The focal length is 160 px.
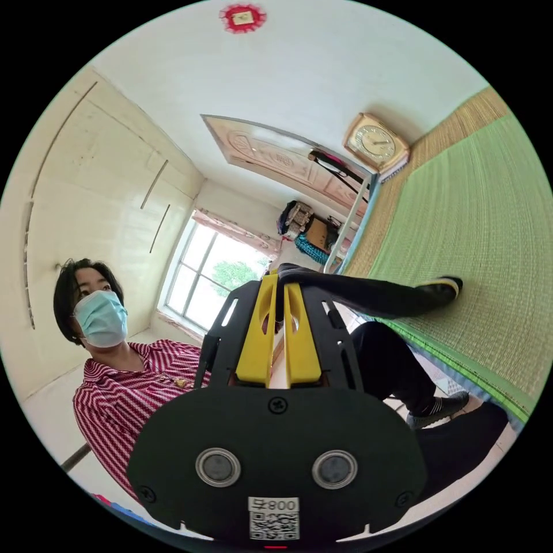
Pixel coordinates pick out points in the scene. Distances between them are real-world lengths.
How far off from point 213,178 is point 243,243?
5.908 feet

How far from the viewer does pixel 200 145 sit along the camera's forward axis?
1879 millimetres

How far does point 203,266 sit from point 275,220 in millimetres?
2219

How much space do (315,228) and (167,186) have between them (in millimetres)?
3050

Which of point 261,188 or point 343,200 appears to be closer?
point 343,200

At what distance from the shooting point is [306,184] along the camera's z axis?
7.081 ft

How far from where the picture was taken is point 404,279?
517 mm

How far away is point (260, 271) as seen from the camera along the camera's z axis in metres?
3.798

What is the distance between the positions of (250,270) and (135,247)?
8.633 ft

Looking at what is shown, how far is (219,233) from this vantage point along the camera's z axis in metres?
3.546

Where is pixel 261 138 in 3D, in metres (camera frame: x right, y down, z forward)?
(-0.202, -1.592, 1.398)

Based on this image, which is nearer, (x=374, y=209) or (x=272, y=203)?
(x=374, y=209)

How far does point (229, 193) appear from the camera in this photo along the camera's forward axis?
345.4 cm

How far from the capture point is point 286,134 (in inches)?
46.78

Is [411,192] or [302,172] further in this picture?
[302,172]

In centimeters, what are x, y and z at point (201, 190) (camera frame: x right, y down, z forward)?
(-196.3, -227.5, 345.9)

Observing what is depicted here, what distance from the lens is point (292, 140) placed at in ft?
4.136

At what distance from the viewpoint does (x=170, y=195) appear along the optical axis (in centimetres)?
270.1

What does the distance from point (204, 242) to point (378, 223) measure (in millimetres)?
4014

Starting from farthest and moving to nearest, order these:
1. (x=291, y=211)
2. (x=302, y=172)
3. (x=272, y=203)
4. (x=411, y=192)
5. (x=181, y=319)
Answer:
(x=181, y=319)
(x=272, y=203)
(x=291, y=211)
(x=302, y=172)
(x=411, y=192)

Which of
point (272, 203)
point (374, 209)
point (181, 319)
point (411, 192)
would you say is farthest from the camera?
point (181, 319)

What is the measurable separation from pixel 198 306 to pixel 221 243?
188.6 centimetres

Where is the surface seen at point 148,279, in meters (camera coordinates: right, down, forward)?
(-3.279, -0.063, 3.282)
